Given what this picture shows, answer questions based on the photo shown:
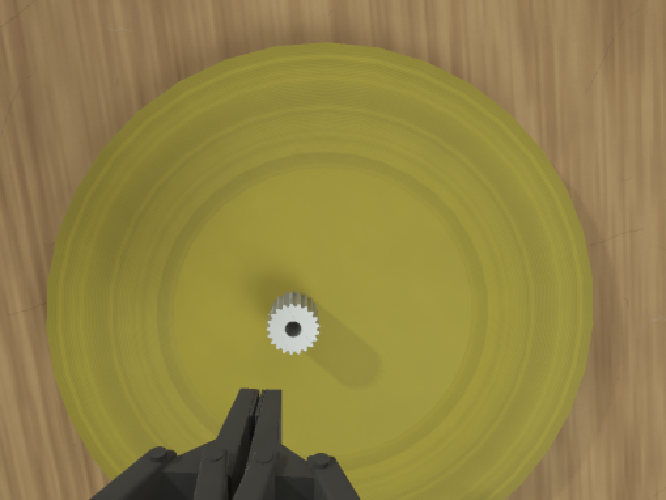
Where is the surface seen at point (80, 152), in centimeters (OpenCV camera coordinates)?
(-11.6, -4.5, 23.6)

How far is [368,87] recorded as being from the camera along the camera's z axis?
225 mm

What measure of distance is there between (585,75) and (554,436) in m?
0.172

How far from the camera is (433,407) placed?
26.4 cm

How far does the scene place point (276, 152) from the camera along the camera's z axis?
0.768ft

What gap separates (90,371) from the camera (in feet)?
0.784

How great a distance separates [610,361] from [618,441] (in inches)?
1.75

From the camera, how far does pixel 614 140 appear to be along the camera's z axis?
0.821 ft

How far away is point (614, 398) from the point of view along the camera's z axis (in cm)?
27.4

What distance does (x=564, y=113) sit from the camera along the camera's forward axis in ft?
0.809

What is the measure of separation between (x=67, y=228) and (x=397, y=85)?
0.156 metres

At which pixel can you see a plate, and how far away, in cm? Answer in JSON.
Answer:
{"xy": [384, 259], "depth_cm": 24.9}

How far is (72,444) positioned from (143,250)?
0.356ft

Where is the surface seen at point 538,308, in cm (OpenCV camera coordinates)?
(9.7, 2.7, 24.9)

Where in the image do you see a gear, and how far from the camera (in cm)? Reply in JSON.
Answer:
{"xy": [293, 331], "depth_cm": 23.7}

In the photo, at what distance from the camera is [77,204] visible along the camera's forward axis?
0.223m
